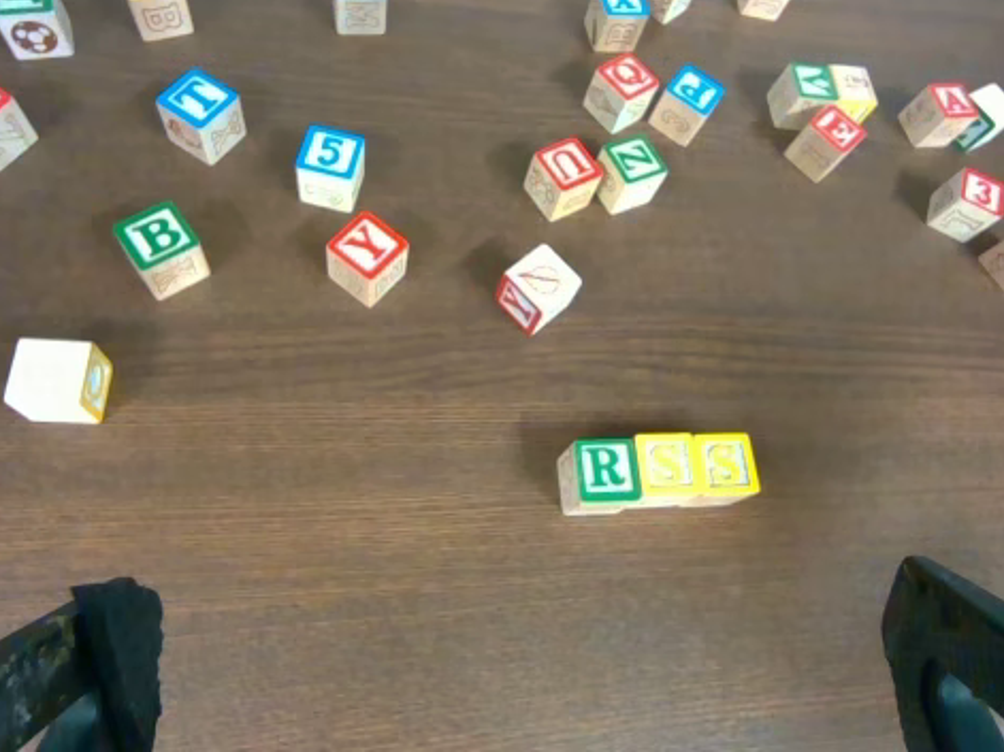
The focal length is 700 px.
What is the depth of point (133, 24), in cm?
41.0
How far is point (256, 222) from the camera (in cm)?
37.4
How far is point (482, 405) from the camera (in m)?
0.358
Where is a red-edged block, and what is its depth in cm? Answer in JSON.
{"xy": [365, 250], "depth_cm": 34.6}
